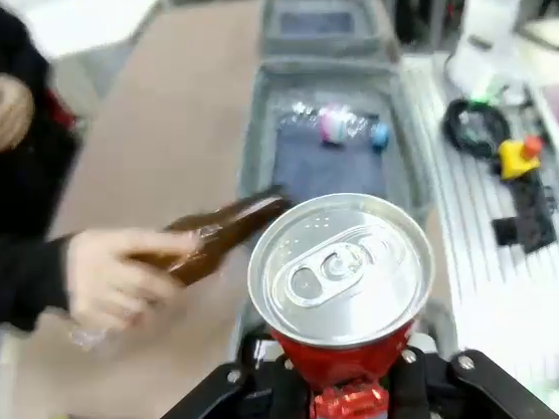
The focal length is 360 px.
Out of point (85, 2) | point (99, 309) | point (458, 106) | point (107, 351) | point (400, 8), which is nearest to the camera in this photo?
point (99, 309)

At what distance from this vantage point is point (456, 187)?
64.9 cm

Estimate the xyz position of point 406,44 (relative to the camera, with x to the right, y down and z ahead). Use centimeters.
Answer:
(72.0, -94.5, 185.1)

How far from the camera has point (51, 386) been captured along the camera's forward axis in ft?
1.269

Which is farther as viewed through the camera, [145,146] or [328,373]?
[145,146]

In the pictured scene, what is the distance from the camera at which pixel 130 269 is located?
0.941ft

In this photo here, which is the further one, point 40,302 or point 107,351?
point 107,351

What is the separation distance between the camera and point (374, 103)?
0.560 meters

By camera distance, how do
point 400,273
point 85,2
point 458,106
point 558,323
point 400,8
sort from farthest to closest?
point 400,8 > point 85,2 > point 458,106 > point 558,323 > point 400,273

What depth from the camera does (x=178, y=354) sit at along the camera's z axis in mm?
403

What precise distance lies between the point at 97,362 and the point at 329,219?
1.444 ft

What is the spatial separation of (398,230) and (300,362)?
0.141ft

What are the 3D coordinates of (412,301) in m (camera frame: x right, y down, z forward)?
(0.031, 0.021, 0.079)

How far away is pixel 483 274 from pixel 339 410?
0.575m

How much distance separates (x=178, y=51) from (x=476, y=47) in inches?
25.89

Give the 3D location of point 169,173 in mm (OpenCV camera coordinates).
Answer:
(-172, -57, 553)

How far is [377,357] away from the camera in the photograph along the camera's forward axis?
84mm

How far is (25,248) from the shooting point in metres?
0.299

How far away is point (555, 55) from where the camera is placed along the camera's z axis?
0.715m

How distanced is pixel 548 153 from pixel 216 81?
0.736 meters

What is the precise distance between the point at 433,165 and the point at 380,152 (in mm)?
228

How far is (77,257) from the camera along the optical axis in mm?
286

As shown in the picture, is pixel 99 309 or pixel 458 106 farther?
pixel 458 106
